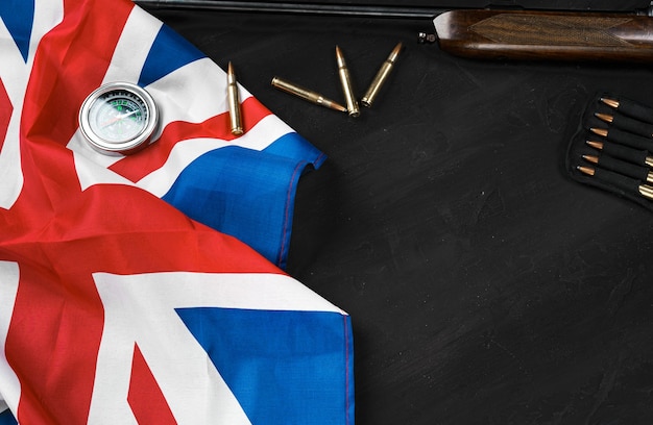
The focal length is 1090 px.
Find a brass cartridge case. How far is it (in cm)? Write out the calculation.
Position in the image: (307, 94)
Edge pixels: (272, 80), (346, 109)
Apparent span = sqrt((346 - 272)^2 + (109 - 80)^2) = 79 px
True span ≈ 8.1 cm
Depth = focal length * true span / apparent span = 1090 * 8.1 / 79 = 111.8 cm
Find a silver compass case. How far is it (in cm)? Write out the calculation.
Position in the image: (118, 119)
Edge pixels: (79, 126), (158, 110)
Apparent span = sqrt((158 - 79)^2 + (126 - 110)^2) = 81 px
True span ≈ 7.9 cm
Depth = focal length * true span / apparent span = 1090 * 7.9 / 81 = 106.3 cm
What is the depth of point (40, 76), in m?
1.074
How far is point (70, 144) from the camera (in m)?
1.091
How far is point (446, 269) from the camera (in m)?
1.095
